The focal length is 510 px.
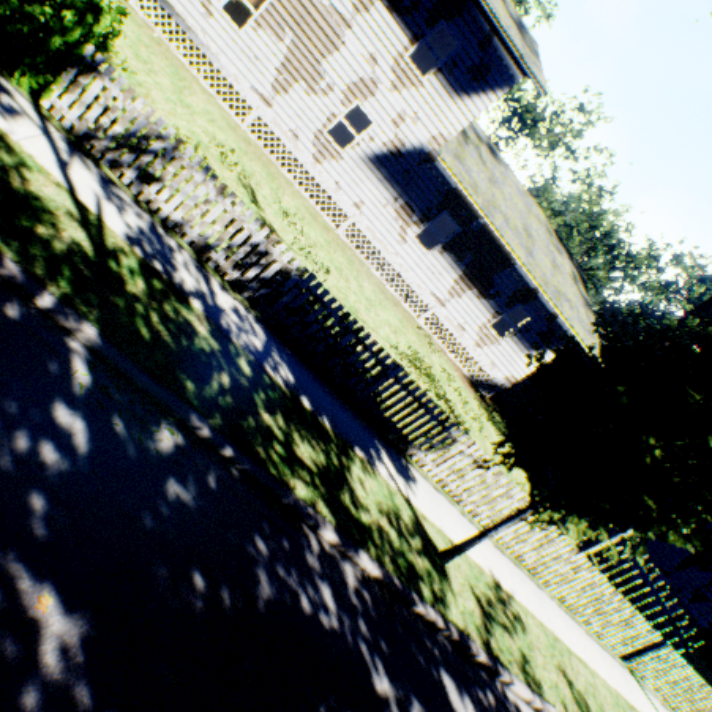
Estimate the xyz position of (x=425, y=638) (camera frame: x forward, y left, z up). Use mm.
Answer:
(7527, -926, -3890)

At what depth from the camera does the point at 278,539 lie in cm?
610

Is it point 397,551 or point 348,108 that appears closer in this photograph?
point 397,551

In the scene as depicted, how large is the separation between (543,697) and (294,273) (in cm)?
829

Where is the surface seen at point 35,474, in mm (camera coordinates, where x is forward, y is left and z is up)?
(4023, 2619, -954)

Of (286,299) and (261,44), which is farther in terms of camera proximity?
(261,44)

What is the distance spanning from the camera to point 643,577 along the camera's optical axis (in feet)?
54.8

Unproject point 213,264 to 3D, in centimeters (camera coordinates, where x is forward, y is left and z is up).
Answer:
(853, 249, 162)

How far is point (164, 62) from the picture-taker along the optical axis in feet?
45.8

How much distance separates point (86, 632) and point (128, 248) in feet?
15.6

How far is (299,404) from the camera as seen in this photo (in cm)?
818

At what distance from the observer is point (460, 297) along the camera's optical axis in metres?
20.3

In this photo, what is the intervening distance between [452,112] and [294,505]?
48.8ft

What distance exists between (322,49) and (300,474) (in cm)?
1425

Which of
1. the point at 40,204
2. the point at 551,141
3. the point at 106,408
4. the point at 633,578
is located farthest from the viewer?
the point at 551,141

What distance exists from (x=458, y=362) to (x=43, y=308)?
1864cm

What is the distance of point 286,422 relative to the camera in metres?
7.55

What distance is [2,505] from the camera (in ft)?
12.1

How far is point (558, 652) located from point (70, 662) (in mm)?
10398

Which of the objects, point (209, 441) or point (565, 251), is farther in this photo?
point (565, 251)

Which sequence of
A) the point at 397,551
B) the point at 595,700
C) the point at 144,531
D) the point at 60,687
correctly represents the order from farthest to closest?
the point at 595,700 → the point at 397,551 → the point at 144,531 → the point at 60,687

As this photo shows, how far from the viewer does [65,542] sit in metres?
3.94

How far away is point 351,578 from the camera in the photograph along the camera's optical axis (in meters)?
6.87
